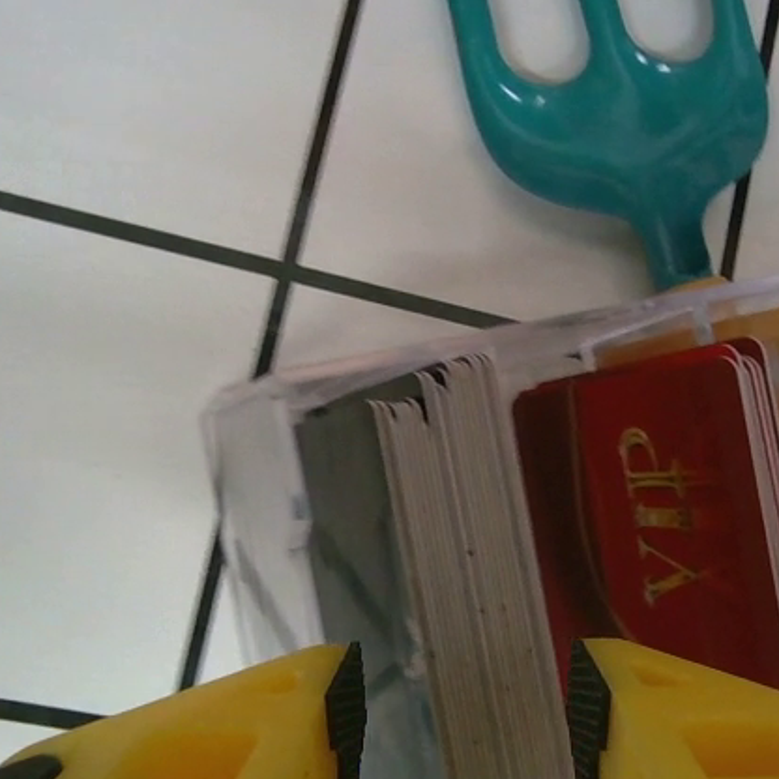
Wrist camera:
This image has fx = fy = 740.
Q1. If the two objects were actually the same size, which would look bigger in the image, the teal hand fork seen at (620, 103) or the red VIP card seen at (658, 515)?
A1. The red VIP card.

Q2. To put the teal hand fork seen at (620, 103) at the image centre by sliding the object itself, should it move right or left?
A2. Left.

